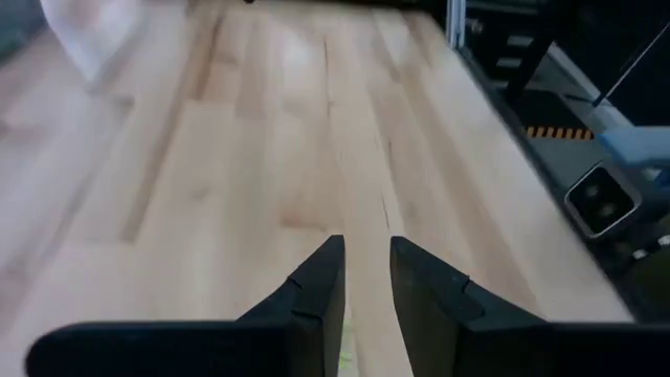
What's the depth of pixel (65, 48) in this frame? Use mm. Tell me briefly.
Relative to the camera, pixel (65, 48) sits at a depth of 342 mm.
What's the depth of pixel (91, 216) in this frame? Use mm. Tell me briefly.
The camera sees pixel (91, 216) at a depth of 218 mm.
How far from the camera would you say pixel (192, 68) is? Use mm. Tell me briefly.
The distance from the camera to pixel (192, 68) is 348 mm.
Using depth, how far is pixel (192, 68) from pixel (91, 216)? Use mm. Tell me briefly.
The distance of pixel (192, 68) from pixel (91, 216) is about 194 mm.
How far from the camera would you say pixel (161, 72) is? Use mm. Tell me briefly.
From where the picture was taken, pixel (161, 72) is about 337 mm away.
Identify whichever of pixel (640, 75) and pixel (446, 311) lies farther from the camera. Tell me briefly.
Between pixel (640, 75) and pixel (446, 311), the more distant from the lens is pixel (640, 75).
